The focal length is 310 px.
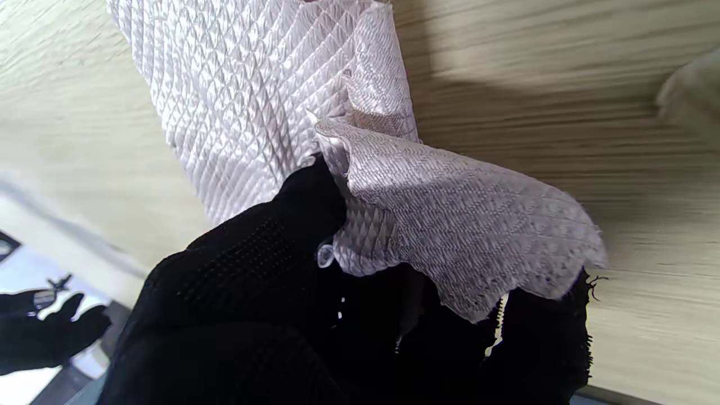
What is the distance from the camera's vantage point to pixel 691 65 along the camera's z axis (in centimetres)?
5.5

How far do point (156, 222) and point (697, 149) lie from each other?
10.97 inches

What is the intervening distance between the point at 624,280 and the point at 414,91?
0.092 meters

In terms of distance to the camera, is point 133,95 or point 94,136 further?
point 94,136

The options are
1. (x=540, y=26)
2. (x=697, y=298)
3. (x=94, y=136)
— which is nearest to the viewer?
(x=540, y=26)

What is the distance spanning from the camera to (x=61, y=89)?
142mm

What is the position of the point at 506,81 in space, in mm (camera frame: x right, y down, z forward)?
(35, -28, 69)

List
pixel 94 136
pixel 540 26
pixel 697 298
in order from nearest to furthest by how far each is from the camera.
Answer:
pixel 540 26, pixel 697 298, pixel 94 136

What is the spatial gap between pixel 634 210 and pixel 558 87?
42 millimetres

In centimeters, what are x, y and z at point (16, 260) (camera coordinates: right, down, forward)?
(-240.6, 37.2, 217.0)

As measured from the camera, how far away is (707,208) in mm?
72

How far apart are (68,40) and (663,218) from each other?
20.1 centimetres

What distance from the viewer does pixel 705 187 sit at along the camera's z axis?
69 mm

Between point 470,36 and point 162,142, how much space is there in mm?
137

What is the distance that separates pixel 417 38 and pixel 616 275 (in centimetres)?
9.8

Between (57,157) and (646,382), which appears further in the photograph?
(57,157)

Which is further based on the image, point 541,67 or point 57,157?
point 57,157

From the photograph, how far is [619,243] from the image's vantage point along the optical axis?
0.291ft

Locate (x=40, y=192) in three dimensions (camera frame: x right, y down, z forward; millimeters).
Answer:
(-305, -16, 299)

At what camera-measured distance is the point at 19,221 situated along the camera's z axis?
491 millimetres

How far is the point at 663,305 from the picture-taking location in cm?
10.0

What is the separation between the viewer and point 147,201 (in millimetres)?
207

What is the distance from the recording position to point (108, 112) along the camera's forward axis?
141 mm
